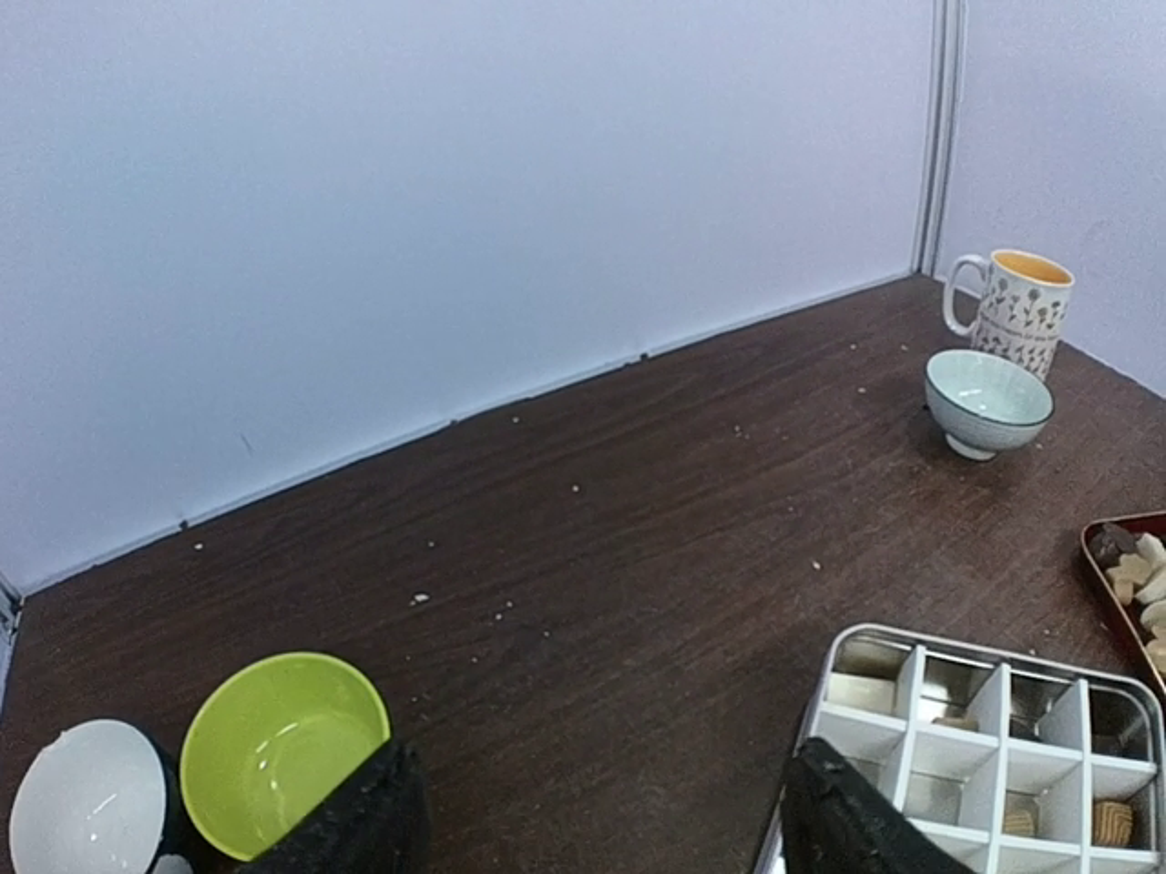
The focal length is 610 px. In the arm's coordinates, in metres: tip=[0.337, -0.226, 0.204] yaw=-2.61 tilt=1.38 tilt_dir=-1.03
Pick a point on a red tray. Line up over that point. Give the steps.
Red tray: pixel (1123, 623)
Where the gripper would land: below the picture
Error right in the picture: about 0.313 m
Error up in the picture: about 0.122 m
Picture right, in the arm's axes = (cos(yaw), sin(yaw)) = (cos(-2.61), sin(-2.61)) = (-0.862, -0.507)
Picture up, in the arm's axes = (-sin(yaw), cos(yaw)) = (0.507, -0.862)
Move = error right * picture right + error up * picture up = 0.313 * (-0.862, -0.507) + 0.122 * (0.507, -0.862) = (-0.208, -0.264) m
Goal = tip + move = (0.337, -0.226) + (-0.208, -0.264) = (0.129, -0.490) m
Distance to move = sqrt((-0.208)^2 + (-0.264)^2) = 0.336 m
Lined up before the move (within 0.02 m)? 0.336 >= 0.02, so no
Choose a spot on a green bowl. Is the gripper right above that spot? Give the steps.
Green bowl: pixel (288, 727)
Where the gripper would land: below the picture
Error right in the picture: about -0.181 m
Error up in the picture: about 0.096 m
Picture right, in the arm's axes = (cos(yaw), sin(yaw)) = (cos(-2.61), sin(-2.61)) = (-0.862, -0.507)
Picture up, in the arm's axes = (-sin(yaw), cos(yaw)) = (0.507, -0.862)
Move = error right * picture right + error up * picture up = -0.181 * (-0.862, -0.507) + 0.096 * (0.507, -0.862) = (0.205, 0.009) m
Goal = tip + move = (0.337, -0.226) + (0.205, 0.009) = (0.542, -0.217) m
Distance to move = sqrt(0.205^2 + 0.009^2) = 0.205 m
Lined up (within 0.02 m)? 0.205 >= 0.02, so no
